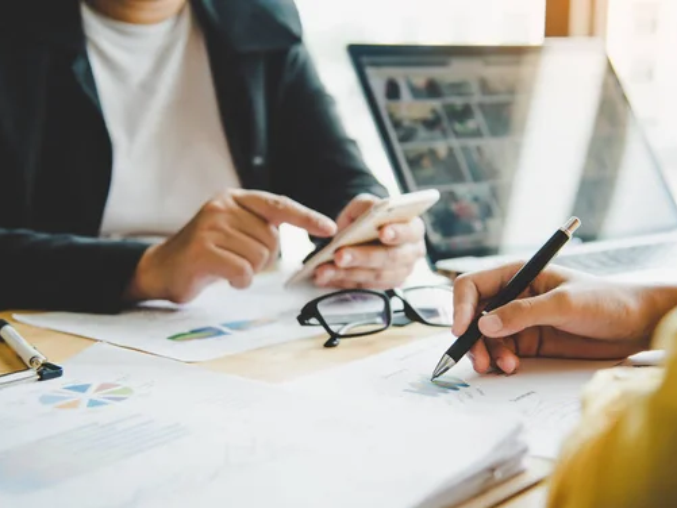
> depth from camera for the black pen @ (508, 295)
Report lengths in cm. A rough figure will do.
83 centimeters
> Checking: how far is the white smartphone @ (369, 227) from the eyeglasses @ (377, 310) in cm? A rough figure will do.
8 centimeters
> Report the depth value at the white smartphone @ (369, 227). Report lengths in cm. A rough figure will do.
102 centimeters
